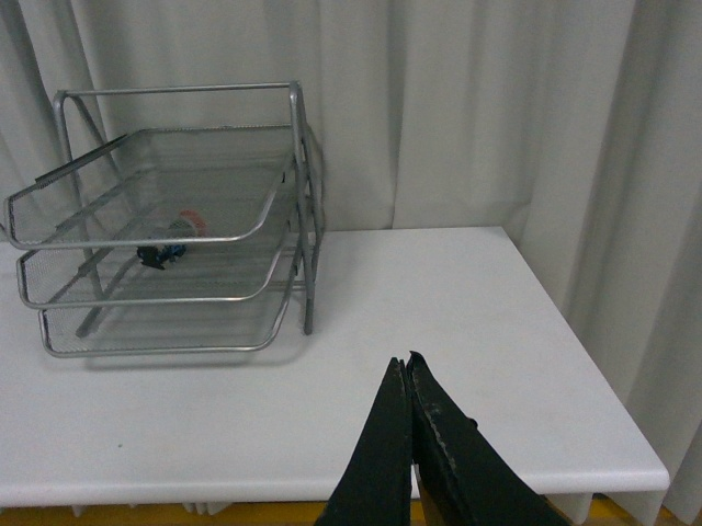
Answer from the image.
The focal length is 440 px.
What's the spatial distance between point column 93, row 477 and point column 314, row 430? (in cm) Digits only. 19.2
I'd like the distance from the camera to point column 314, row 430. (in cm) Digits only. 40.7
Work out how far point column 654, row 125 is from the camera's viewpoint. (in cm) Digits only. 61.9
